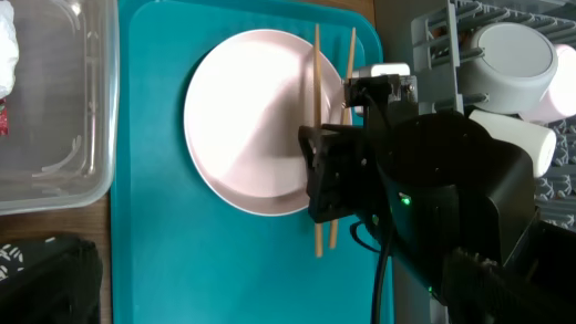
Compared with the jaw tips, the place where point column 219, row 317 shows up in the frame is lower.
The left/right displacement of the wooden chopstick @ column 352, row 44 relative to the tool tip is 3.6 inches to the right.
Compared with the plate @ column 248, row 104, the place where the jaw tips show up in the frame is lower.
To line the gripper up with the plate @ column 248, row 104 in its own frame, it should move 1.0 inches to the left and 2.5 inches down.
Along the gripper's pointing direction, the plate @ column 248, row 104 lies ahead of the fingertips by 10.7 inches.
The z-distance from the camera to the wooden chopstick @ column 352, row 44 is 16.2 inches.
